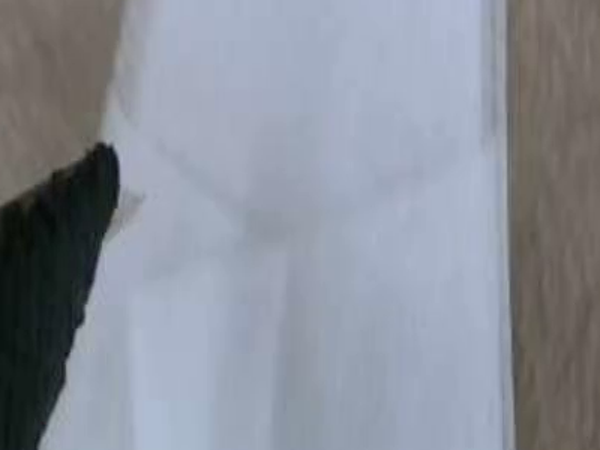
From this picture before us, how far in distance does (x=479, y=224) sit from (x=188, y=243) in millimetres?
64

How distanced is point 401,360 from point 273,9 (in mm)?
65

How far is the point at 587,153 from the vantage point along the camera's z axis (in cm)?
16.0

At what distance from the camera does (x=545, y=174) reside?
0.528 ft

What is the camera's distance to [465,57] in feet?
0.536

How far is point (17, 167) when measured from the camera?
179mm

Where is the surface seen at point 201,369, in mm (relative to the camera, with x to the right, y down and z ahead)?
(-20, 23, 160)

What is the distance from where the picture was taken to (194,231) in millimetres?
163

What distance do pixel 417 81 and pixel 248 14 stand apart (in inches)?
1.58

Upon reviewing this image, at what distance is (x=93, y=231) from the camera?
119 millimetres

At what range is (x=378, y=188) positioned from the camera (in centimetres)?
15.8

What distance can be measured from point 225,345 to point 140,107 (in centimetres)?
4.5

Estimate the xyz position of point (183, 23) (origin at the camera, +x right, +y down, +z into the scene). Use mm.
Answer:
(-26, -35, 168)

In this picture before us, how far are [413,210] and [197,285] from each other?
4.8 centimetres

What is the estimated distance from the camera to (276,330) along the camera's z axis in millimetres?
158

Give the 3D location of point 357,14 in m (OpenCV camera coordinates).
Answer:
(0.013, -0.036, 0.162)

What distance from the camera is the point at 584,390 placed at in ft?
0.510

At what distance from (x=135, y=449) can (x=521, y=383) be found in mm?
84
